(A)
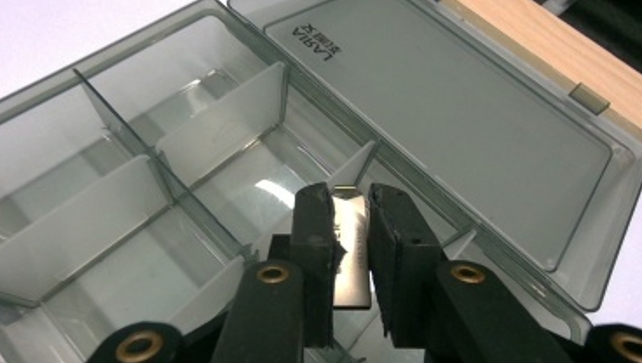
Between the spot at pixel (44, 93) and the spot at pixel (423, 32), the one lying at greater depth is the spot at pixel (423, 32).
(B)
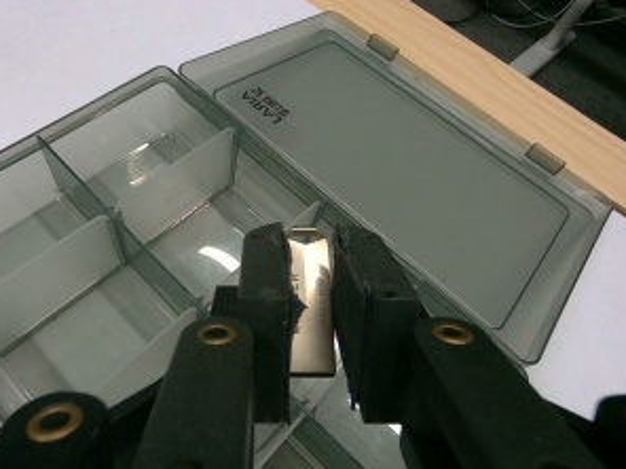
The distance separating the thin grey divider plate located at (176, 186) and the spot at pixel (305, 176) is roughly 5.4 cm.
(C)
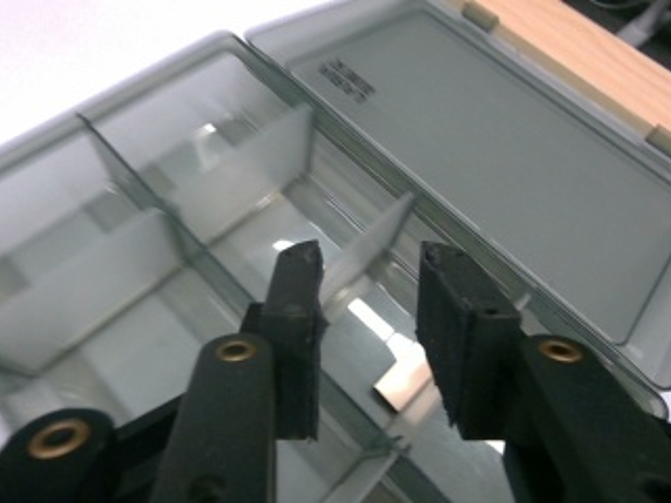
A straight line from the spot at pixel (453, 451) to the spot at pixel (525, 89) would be 17.7 cm long.
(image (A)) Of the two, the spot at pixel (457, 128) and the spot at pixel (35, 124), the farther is the spot at pixel (457, 128).
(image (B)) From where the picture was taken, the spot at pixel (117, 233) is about 16.9 cm away.
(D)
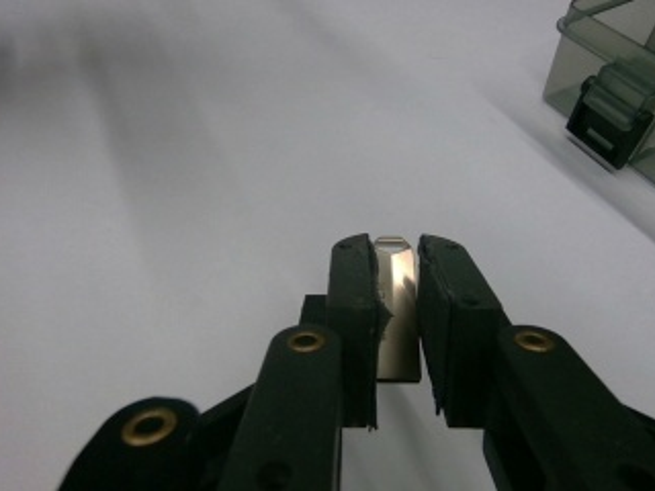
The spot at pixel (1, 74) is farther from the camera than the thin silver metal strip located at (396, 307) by 14.4 cm.
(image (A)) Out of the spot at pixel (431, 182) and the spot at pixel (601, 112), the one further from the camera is the spot at pixel (601, 112).
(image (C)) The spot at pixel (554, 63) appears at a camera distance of 24.0 cm.
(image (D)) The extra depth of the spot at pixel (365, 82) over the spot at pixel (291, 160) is 2.7 cm.
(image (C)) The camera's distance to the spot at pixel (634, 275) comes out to 18.5 cm.
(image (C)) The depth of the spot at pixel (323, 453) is 15.0 cm.
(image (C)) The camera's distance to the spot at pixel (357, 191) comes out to 19.3 cm.
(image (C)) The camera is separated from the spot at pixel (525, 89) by 23.0 cm.
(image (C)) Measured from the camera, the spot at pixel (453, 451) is 15.5 cm away.
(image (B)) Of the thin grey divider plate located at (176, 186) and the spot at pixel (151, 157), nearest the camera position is the thin grey divider plate located at (176, 186).
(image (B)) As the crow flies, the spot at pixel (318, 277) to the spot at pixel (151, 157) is 15.9 cm.
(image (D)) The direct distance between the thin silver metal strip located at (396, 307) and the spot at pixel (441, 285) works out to 1.6 cm.
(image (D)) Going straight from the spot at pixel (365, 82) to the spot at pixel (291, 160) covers 5.9 cm.
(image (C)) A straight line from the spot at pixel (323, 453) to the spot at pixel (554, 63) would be 22.3 cm long.
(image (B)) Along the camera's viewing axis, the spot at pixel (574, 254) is 23.6 cm out.
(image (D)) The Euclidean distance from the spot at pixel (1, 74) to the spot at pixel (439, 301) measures 26.1 cm.
